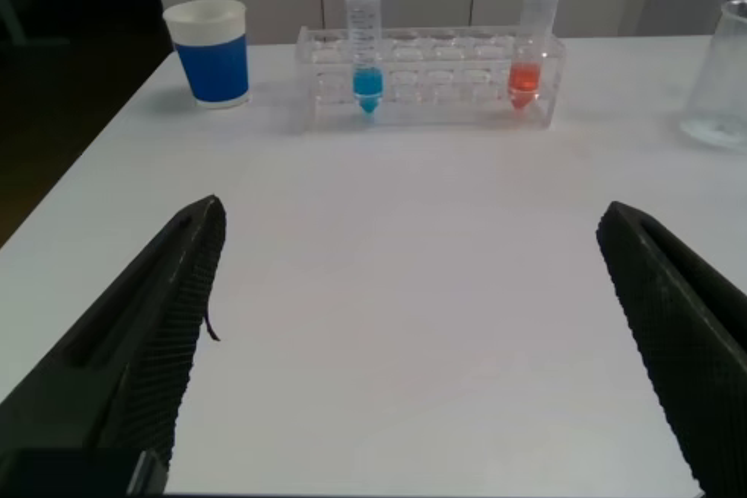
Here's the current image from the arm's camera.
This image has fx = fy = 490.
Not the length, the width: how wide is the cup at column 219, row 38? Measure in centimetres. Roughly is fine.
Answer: I'd estimate 6 cm.
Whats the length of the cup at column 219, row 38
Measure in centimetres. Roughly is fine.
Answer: My estimate is 11 cm.
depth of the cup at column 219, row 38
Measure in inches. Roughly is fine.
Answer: About 18 in.
